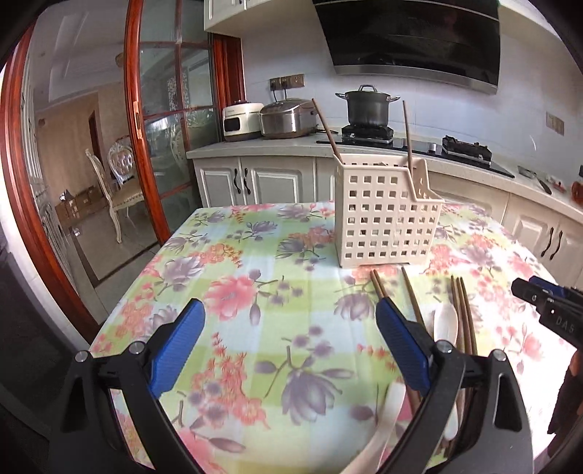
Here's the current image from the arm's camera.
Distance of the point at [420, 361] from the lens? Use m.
0.062m

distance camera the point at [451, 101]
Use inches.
31.1in

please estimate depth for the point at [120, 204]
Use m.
1.827m

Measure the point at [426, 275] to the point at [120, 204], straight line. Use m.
2.535m

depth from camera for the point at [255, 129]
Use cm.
116.2cm

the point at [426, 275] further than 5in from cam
Yes

